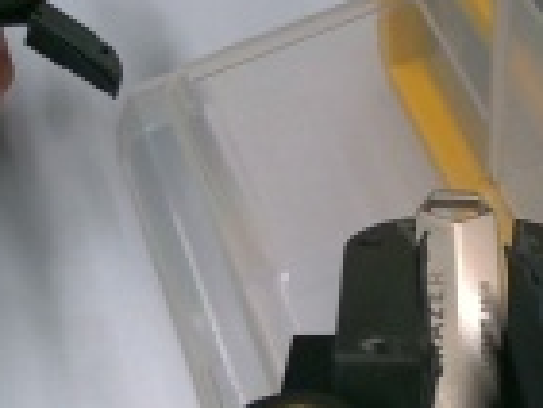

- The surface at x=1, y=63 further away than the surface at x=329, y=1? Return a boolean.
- false
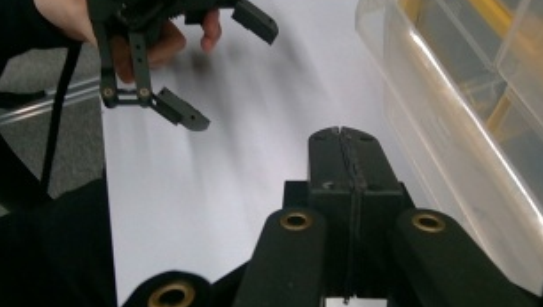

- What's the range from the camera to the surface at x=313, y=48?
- Looks like 37.5 centimetres.
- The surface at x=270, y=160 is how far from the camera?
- I'd estimate 32.9 centimetres.
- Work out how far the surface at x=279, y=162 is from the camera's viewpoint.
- 32.7 centimetres from the camera.
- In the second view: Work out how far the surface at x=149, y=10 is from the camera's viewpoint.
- The depth is 27.4 centimetres.
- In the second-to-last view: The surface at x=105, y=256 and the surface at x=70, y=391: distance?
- 6.0 centimetres
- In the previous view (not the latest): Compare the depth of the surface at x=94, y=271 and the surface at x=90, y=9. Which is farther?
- The surface at x=90, y=9 sits farther back.
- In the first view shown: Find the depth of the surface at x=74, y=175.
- 39.7 centimetres from the camera.
